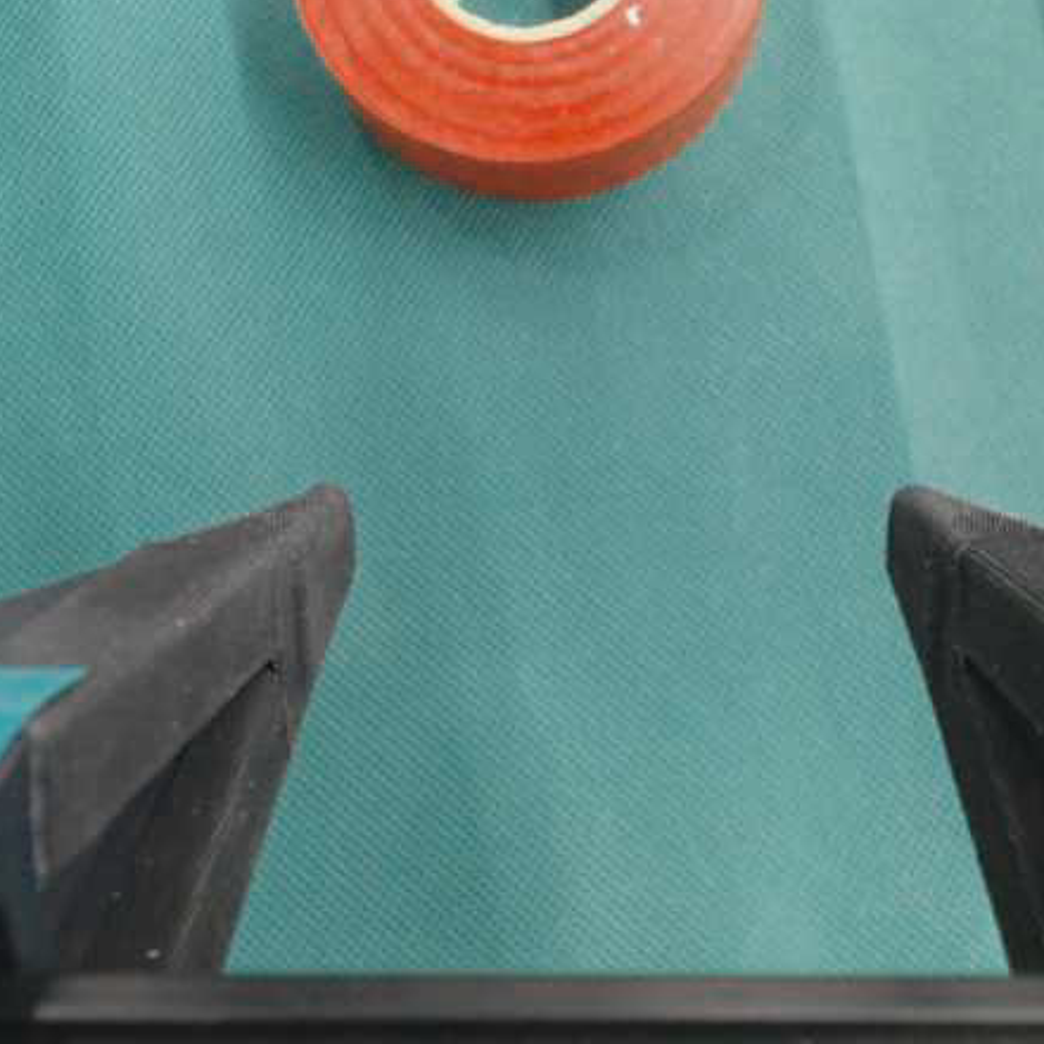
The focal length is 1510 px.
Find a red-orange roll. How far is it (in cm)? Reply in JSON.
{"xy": [568, 107], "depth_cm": 22.5}
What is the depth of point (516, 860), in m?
0.227
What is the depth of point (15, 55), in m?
0.247
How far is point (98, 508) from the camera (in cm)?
23.6
